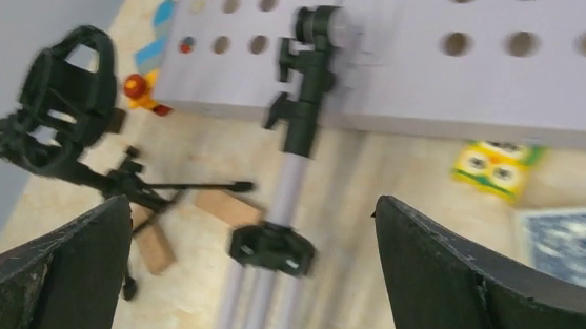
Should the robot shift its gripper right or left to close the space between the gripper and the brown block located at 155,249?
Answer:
left
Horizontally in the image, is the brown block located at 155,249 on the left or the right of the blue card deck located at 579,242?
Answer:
left
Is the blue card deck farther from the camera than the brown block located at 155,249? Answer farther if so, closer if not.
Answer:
closer
